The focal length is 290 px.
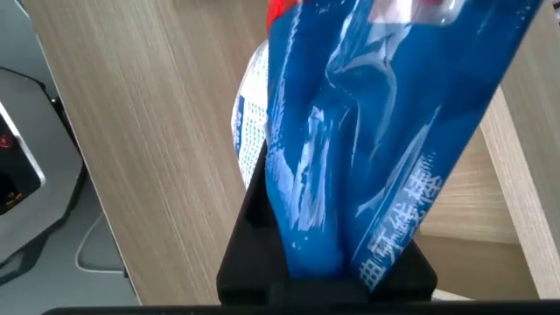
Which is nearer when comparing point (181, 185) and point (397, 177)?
point (397, 177)

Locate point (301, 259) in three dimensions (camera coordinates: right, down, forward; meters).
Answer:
(0.005, 0.025, 0.068)

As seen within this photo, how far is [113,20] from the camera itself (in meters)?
0.349

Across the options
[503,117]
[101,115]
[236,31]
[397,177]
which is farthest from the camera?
[236,31]

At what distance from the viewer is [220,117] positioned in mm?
401

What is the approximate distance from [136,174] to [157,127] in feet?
0.210

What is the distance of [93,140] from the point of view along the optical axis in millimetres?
325

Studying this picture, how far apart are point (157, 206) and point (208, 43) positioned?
0.772ft

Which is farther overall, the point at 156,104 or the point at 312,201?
the point at 156,104

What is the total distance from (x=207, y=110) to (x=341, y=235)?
1.165ft

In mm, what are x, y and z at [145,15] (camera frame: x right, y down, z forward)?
(-174, -182, 368)

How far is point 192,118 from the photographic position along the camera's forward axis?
0.382 meters

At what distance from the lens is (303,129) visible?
64 mm

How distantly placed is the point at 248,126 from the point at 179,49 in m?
0.299

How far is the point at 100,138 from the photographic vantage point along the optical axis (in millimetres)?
328

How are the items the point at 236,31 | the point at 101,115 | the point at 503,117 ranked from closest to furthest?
the point at 503,117
the point at 101,115
the point at 236,31

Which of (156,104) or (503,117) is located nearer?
(503,117)

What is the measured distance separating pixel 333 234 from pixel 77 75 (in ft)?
1.222

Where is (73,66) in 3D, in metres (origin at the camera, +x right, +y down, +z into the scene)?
(-0.235, -0.101, 0.324)

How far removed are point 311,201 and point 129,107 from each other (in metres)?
0.347

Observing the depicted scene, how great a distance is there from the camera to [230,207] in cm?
39.3

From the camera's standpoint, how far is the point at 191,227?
14.43 inches

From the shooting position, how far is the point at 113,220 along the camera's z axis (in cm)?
32.7
